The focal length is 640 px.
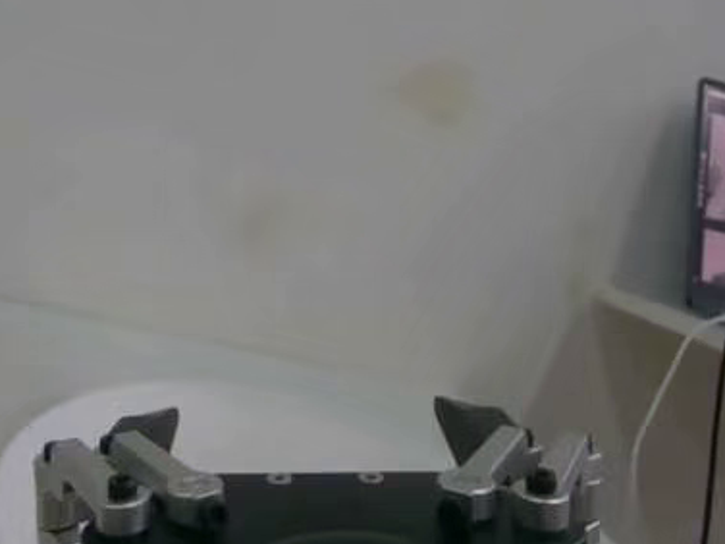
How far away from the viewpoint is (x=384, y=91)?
0.706m

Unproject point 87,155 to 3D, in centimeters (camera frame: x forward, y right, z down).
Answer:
(63.9, -29.1, -12.3)

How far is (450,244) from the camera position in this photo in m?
0.747

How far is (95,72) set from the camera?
633 mm

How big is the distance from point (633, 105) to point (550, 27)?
135mm

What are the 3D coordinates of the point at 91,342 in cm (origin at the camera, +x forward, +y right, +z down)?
(57.8, -25.9, 6.7)

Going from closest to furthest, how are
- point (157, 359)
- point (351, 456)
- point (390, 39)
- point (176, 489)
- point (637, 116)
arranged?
point (176, 489)
point (351, 456)
point (157, 359)
point (390, 39)
point (637, 116)

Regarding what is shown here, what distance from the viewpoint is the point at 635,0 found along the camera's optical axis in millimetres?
758

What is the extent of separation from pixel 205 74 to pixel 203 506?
0.596m

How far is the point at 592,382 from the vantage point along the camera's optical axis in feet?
2.667

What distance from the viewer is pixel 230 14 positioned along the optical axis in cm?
65.6

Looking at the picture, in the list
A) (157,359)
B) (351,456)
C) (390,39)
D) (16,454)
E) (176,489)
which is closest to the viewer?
(176,489)

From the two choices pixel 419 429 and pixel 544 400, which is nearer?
pixel 419 429

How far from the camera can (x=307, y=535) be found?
139 mm

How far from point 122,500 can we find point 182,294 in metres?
0.562

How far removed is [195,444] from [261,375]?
19.5 cm

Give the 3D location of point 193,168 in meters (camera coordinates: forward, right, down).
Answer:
(0.667, -0.183, -0.111)

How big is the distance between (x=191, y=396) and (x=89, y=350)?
0.503 ft

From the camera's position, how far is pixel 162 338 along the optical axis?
64.8 cm

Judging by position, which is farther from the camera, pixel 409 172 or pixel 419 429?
pixel 409 172

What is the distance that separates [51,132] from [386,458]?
46.9 centimetres

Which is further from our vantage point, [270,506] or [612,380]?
[612,380]

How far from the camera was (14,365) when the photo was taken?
48.3 cm
